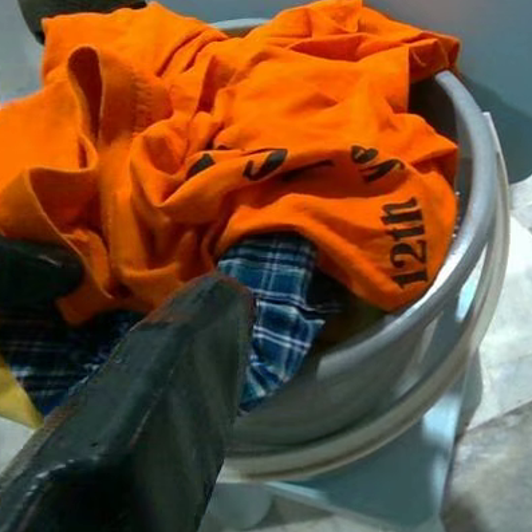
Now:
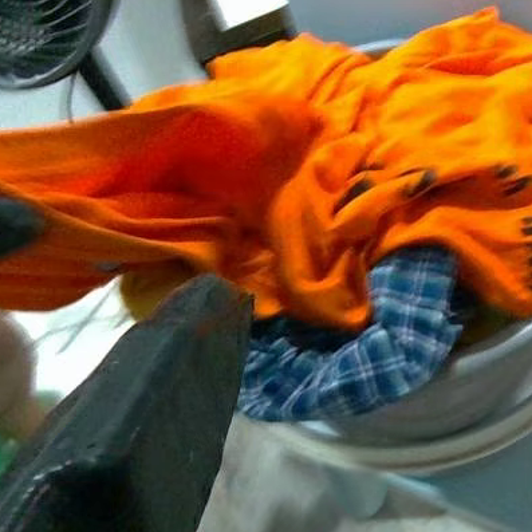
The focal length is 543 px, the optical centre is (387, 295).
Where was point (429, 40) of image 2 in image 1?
[291, 21]
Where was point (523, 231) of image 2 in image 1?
[384, 219]
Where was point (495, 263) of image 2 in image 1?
[355, 253]
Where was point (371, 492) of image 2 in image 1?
[255, 501]
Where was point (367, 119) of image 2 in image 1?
[220, 97]
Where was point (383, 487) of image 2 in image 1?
[267, 495]
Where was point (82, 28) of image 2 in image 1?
out of view
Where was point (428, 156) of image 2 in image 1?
[283, 137]
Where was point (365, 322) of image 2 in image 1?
hidden
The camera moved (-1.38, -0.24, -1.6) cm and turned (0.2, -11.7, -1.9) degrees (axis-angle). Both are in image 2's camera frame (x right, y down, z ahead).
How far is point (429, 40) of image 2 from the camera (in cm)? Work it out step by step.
Match in image 1: (291, 21)
Lens distortion: small
With the camera's turn undone = (291, 21) rotated by (-0.2, 11.7, 1.9) degrees = (412, 26)
Parallax in x = 412 - 429 = -17 px
Pixels from centre = 412 - 387 = 25 px
Depth = (focal length * move right - pixels from centre * move ahead) / parallax = (543 * (-1.38) - 25 * (-1.6)) / (-17) = (-749.34 - (-40)) / (-17) = -709.34 / (-17) = 41.7 cm
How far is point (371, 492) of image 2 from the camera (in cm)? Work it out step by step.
Match in image 1: (255, 501)
Lens distortion: small
With the camera's turn undone = (255, 501) rotated by (-0.2, 11.7, 1.9) degrees = (362, 495)
Parallax in x = 362 - 371 = -9 px, too small to triangulate
Depth by eye ≈ 78.7 cm
